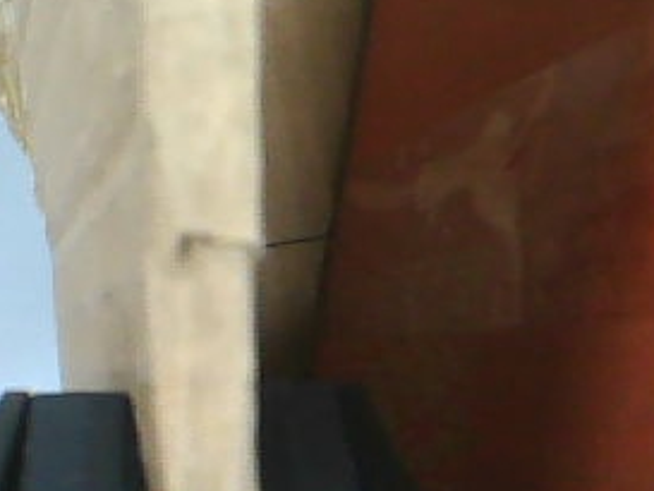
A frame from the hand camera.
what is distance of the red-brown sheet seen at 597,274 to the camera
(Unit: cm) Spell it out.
Nineteen centimetres
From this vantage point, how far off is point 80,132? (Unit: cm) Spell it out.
Twelve centimetres
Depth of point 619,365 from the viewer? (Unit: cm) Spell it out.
Eighteen centimetres
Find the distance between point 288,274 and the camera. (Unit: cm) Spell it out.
Twenty-nine centimetres
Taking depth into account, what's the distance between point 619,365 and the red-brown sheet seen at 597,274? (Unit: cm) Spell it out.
Two centimetres
